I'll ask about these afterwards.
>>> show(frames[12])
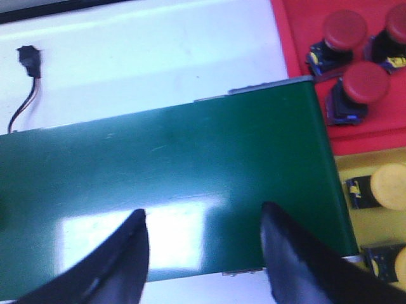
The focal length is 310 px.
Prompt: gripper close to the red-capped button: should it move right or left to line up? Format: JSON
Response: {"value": "right"}

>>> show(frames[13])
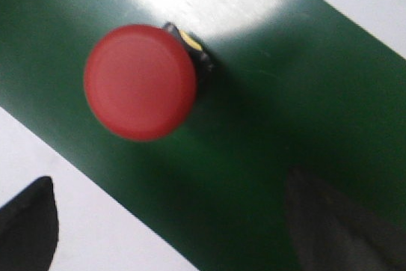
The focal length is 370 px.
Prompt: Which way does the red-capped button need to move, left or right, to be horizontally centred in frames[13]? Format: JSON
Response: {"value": "right"}

